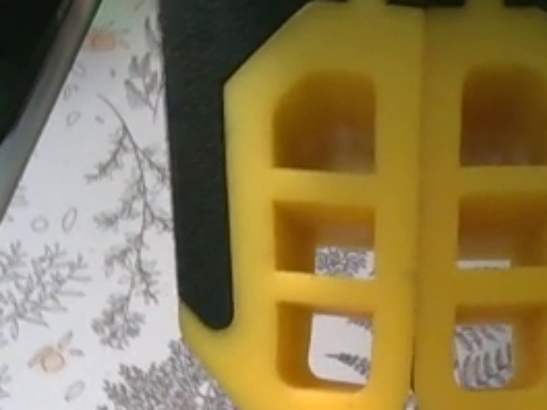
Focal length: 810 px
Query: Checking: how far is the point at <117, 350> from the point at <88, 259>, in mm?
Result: 43mm
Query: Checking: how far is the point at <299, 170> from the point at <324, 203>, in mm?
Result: 4mm
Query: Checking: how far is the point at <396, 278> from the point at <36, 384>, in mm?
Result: 234mm
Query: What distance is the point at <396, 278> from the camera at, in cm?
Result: About 8.5cm from the camera.
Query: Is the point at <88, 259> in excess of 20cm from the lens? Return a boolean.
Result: True
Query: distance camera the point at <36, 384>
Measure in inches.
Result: 11.5in or so.
